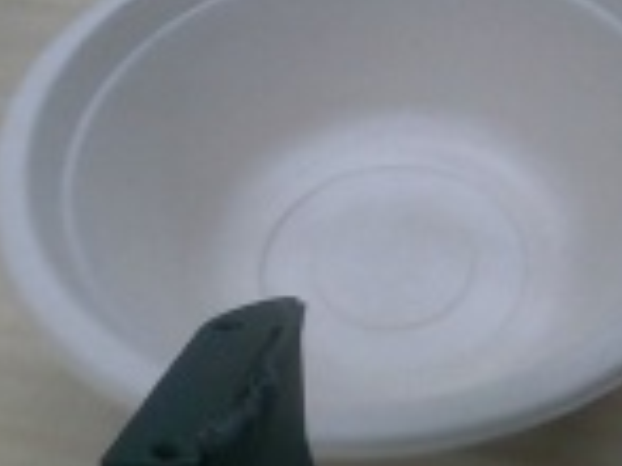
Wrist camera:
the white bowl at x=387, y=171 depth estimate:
21.7 centimeters.
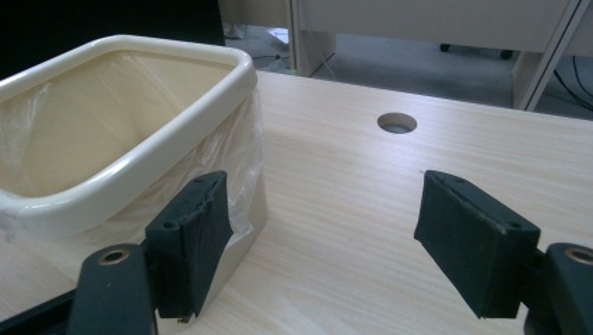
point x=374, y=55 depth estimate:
212.2 centimeters.
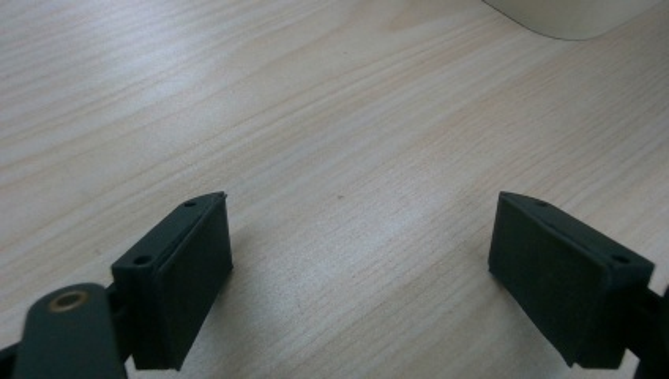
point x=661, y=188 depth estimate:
15.0 centimeters.
